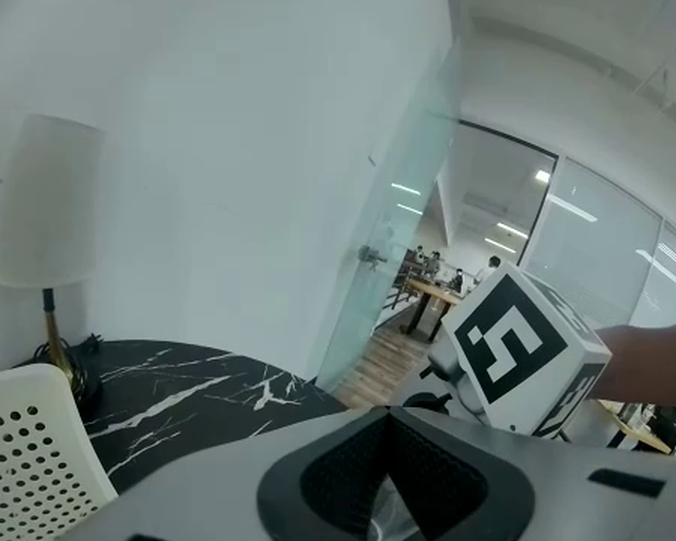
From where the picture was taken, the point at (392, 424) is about 9.0 cm away.
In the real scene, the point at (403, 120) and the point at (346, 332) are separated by 117.9 cm, point to point.
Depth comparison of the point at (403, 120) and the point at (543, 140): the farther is the point at (543, 140).
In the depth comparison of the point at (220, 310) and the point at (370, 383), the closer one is the point at (220, 310).
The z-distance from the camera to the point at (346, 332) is 127.1 cm.
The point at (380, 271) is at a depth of 133.4 cm.
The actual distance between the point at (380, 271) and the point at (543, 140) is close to 162.1 cm.
